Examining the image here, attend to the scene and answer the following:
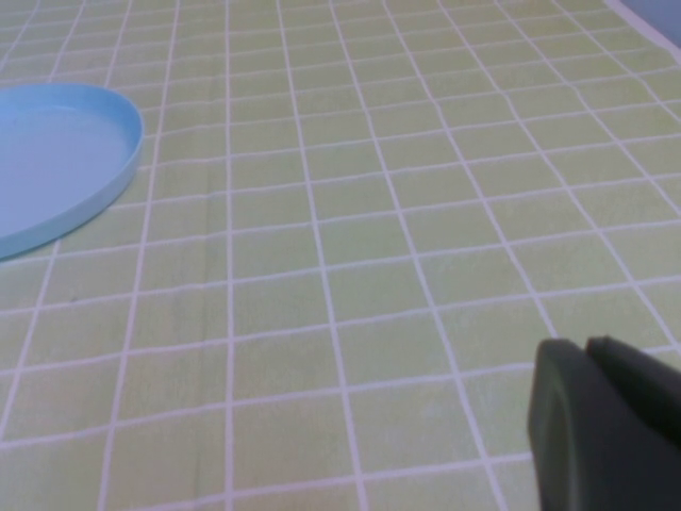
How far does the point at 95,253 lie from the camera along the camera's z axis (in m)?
0.36

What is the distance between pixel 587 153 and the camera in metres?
0.40

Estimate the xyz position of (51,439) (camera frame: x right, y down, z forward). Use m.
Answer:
(-0.120, 0.071, 0.272)

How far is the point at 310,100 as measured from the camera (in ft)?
1.57

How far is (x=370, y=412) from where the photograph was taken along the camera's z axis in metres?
0.27

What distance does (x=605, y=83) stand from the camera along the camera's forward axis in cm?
47.0

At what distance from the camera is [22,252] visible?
1.200 ft

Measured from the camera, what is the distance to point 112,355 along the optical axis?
0.30m

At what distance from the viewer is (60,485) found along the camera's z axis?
0.26 meters

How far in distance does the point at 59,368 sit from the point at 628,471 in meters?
0.28

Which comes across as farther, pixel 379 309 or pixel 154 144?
pixel 154 144

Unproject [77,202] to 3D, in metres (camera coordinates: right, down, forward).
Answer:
(-0.149, -0.038, 0.370)

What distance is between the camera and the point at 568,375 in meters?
0.10

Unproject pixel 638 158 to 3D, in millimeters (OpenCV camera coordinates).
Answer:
(183, -68, 397)

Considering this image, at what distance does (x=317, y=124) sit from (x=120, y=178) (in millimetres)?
139

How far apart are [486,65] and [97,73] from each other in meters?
0.32

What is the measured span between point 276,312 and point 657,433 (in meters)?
0.24

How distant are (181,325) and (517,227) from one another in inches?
7.34

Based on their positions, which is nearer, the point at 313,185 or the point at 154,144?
the point at 313,185

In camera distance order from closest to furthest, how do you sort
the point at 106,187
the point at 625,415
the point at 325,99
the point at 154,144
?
1. the point at 625,415
2. the point at 106,187
3. the point at 154,144
4. the point at 325,99

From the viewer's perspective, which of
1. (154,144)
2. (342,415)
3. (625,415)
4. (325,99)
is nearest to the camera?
(625,415)

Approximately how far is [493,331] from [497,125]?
0.619 ft

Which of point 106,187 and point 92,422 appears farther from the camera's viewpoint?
point 106,187
